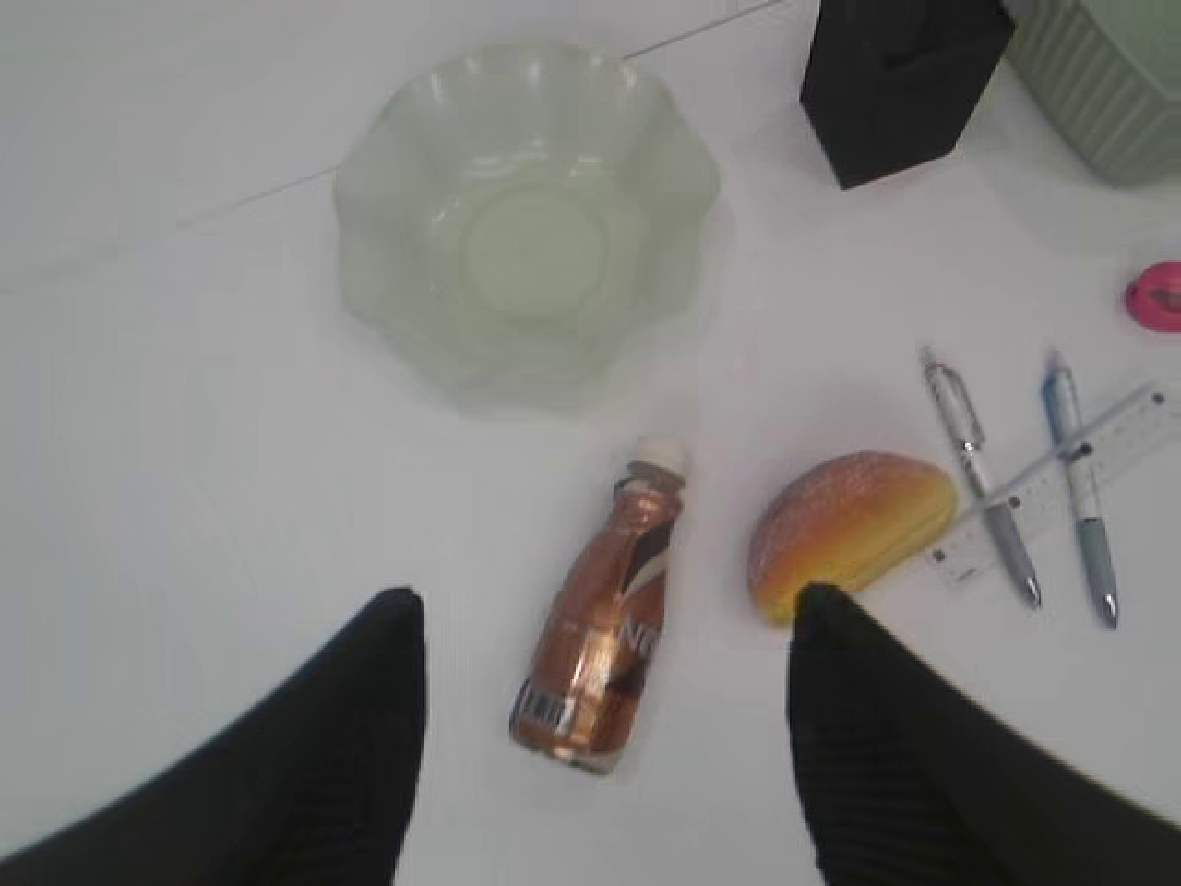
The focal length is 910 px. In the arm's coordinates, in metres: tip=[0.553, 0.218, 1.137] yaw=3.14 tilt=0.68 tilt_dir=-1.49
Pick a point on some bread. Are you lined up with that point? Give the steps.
Bread: at (862, 512)
Where the gripper would land if it went straight down: (644, 691)
Gap right in the image ≈ 0.106 m
Gap up in the image ≈ 0.083 m
Image right, in the arm's axes = (cos(yaw), sin(yaw)) = (cos(3.14), sin(3.14)) = (-1.000, 0.002)
Image up, in the arm's axes = (-sin(yaw), cos(yaw)) = (-0.002, -1.000)
Move = gap right × image right + gap up × image up = 0.106 × (-1.000, 0.002) + 0.083 × (-0.002, -1.000) = (-0.106, -0.083) m
Goal = tip + move = (0.553, 0.218) + (-0.106, -0.083) = (0.447, 0.135) m
Length of the move = √((-0.106)² + (-0.083)²) = 0.135 m
Lined up (within 0.02 m)? 0.135 ≥ 0.02, so no
